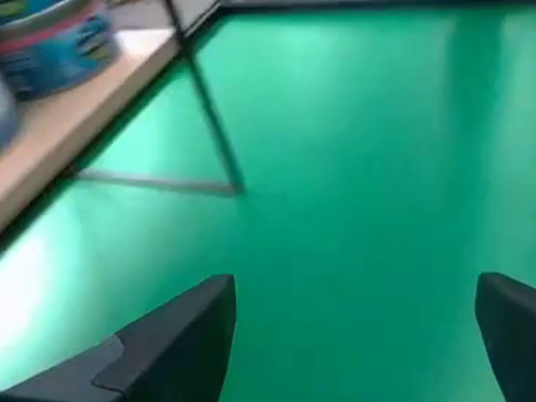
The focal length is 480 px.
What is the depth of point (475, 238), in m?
0.338
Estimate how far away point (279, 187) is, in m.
0.416
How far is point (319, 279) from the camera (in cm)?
33.7
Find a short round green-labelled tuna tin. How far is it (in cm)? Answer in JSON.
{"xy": [49, 51], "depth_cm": 26.2}
